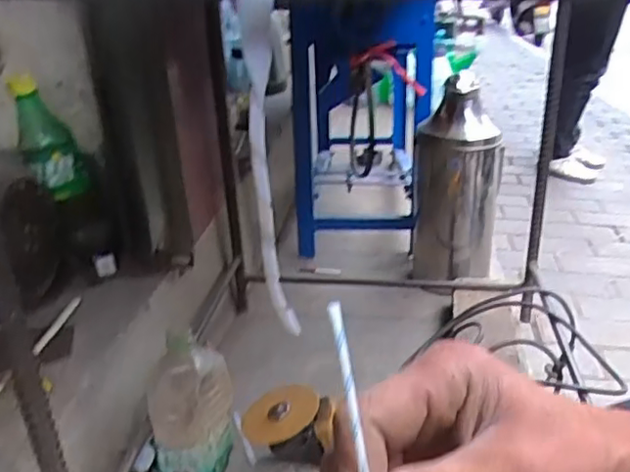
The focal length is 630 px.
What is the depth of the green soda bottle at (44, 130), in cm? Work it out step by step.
Endpoints: (12, 75), (73, 197)
True span ≈ 17.0 cm
Span in pixels = √((73 - 12)² + (197 - 75)²) = 136 px
Depth = focal length · true span / span in pixels = 630 · 17.0 / 136 = 78.8 cm
